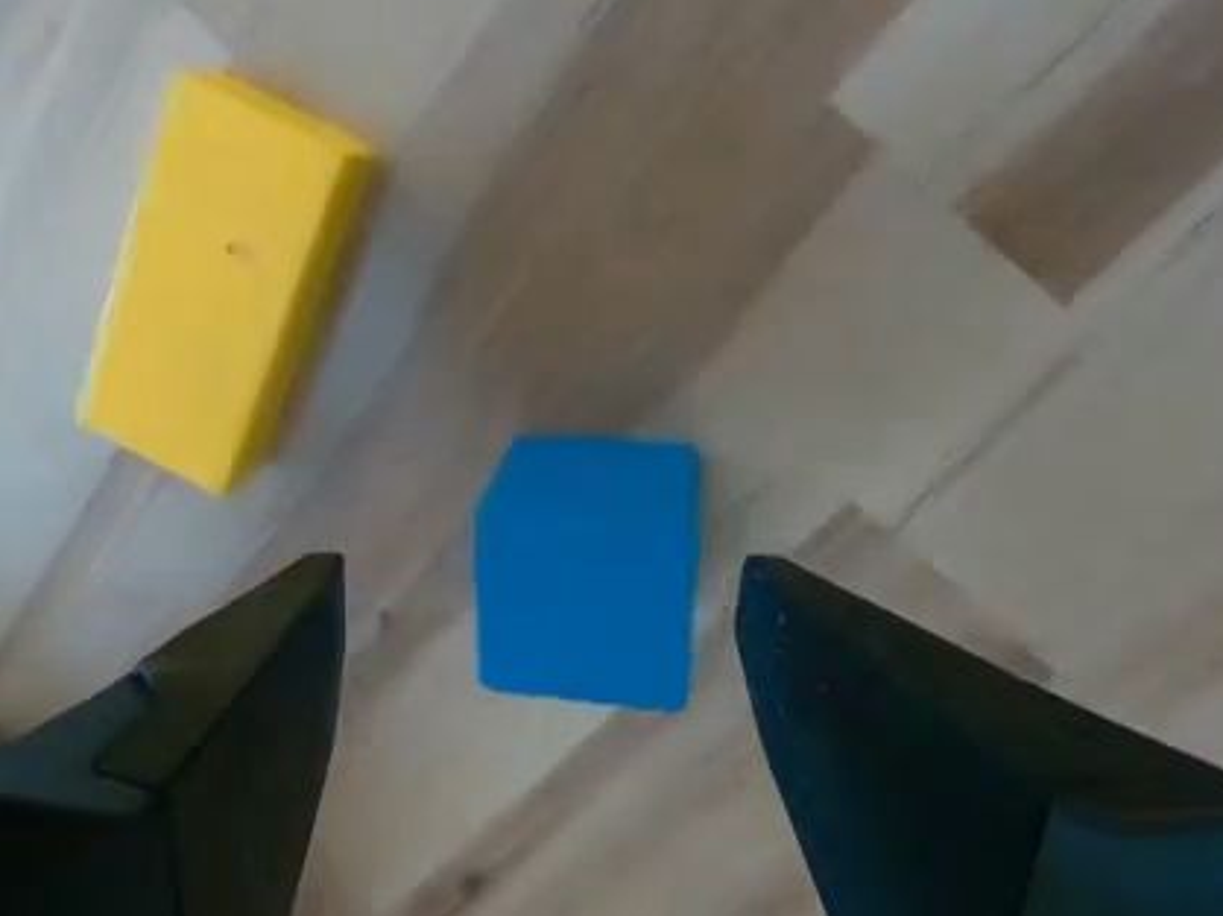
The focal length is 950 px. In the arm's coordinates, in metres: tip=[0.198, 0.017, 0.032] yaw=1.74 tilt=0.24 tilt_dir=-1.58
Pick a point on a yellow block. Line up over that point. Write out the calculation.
Yellow block: at (261, 179)
Spot straight below the gripper: (582, 537)
Offset right in the picture: about -0.050 m
Offset up in the picture: about 0.046 m
Picture right, in the arm's axes = (cos(yaw), sin(yaw)) = (cos(1.74), sin(1.74)) = (-0.168, 0.986)
Picture up, in the arm's axes = (-sin(yaw), cos(yaw)) = (-0.986, -0.168)
Move = offset right * picture right + offset up * picture up = -0.050 * (-0.168, 0.986) + 0.046 * (-0.986, -0.168) = (-0.037, -0.057) m
Target = tip + move = (0.198, 0.017) + (-0.037, -0.057) = (0.161, -0.040) m
Distance to move = sqrt((-0.037)^2 + (-0.057)^2) = 0.068 m
Lined up already (within 0.02 m)? 0.068 >= 0.02, so no
